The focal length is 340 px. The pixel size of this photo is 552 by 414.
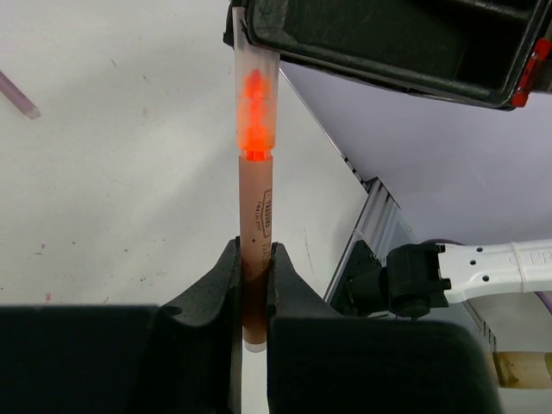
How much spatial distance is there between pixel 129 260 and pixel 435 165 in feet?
1.89

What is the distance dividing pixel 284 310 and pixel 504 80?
0.09 m

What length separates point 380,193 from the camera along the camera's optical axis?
713mm

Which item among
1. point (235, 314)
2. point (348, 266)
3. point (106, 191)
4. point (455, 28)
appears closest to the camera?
point (235, 314)

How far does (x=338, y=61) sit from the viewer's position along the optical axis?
0.291 ft

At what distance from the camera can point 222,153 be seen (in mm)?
449

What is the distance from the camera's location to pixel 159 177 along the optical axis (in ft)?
1.22

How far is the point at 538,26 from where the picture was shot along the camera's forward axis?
0.10 m

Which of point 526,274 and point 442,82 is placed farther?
point 526,274

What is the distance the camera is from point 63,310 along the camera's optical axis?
3.4 cm

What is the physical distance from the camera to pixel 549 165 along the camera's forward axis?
0.56 m

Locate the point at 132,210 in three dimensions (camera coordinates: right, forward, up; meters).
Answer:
(-0.143, 0.339, -0.002)

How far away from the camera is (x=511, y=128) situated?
0.56 m

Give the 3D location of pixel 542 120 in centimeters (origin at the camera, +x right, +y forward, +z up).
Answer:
(42.6, 53.2, 14.2)

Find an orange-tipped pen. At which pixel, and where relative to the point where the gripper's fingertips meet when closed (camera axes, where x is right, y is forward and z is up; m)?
[256,203], offset (0.000, -0.040, 0.019)

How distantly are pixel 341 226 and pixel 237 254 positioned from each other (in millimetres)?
475

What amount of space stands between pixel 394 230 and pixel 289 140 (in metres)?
0.31

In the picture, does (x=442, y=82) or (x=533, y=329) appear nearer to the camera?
(x=442, y=82)
